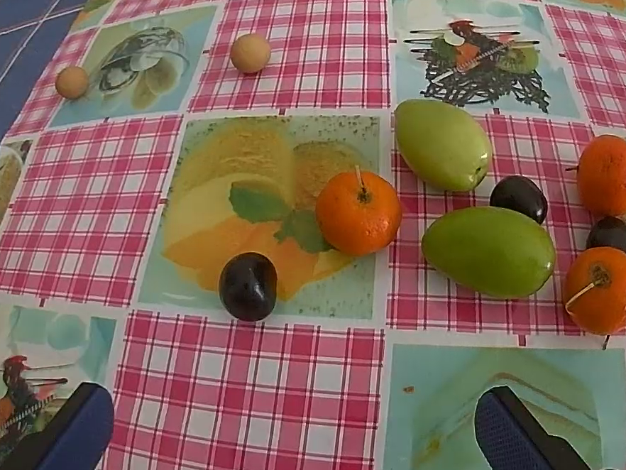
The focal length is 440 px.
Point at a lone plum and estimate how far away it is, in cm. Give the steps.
Location: (248, 286)
Edge pixels: (248, 252), (248, 321)
Span in pixels = 321 − 252 = 69 px
Physical span ≈ 2.9 cm
Depth = focal length × physical span ÷ span in pixels = 440 × 2.9 ÷ 69 = 18.5 cm
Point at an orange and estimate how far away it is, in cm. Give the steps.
Location: (358, 213)
Edge pixels: (343, 171), (374, 253)
Span in pixels = √((374 − 343)² + (253 − 171)²) = 88 px
Physical span ≈ 3.7 cm
Depth = focal length × physical span ÷ span in pixels = 440 × 3.7 ÷ 88 = 18.5 cm
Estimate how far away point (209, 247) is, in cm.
21.5
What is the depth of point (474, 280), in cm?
16.3
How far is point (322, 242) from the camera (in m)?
0.205
